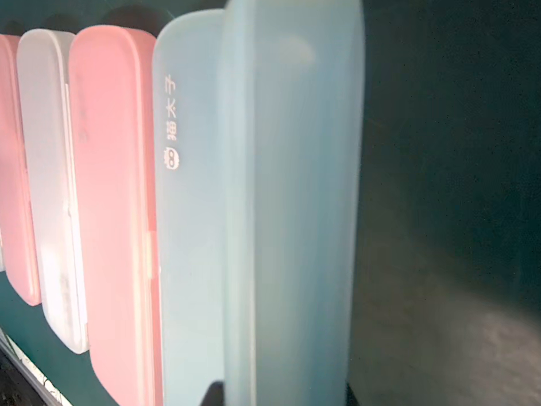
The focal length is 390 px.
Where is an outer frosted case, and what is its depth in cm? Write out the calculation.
Pixel: (45, 45)
Endpoints: (44, 29), (58, 336)
Span in pixels = √((58 - 44)² + (336 - 29)²) = 307 px
True span ≈ 20.9 cm
Distance from the camera = focal length × true span / span in pixels = 390 × 20.9 / 307 = 26.6 cm
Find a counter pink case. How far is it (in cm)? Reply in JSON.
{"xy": [110, 53], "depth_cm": 19.4}
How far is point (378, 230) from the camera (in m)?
0.13
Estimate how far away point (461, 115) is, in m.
0.11
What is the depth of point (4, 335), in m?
0.49
